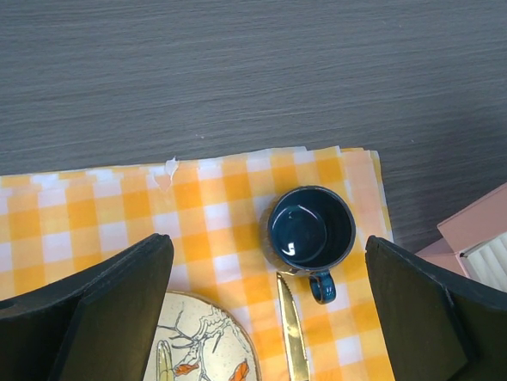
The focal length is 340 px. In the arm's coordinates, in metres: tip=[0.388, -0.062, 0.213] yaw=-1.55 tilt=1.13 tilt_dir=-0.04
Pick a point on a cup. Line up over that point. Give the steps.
Cup: pixel (309, 227)
Where the gripper would land: (244, 267)
Offset right in the picture ≈ 0.066 m
Offset up in the picture ≈ 0.040 m
Picture right, in the arm's axes = (cos(yaw), sin(yaw)) = (cos(-1.55), sin(-1.55)) = (0.021, -1.000)
Picture up, in the arm's axes = (-sin(yaw), cos(yaw)) = (1.000, 0.021)
Move = offset right * picture right + offset up * picture up = 0.066 * (0.021, -1.000) + 0.040 * (1.000, 0.021) = (0.041, -0.065) m
New position = tip + move = (0.388, -0.062) + (0.041, -0.065) = (0.429, -0.127) m
Distance to move = sqrt(0.041^2 + (-0.065)^2) = 0.077 m
Already lined up (within 0.02 m)? 0.077 >= 0.02, so no
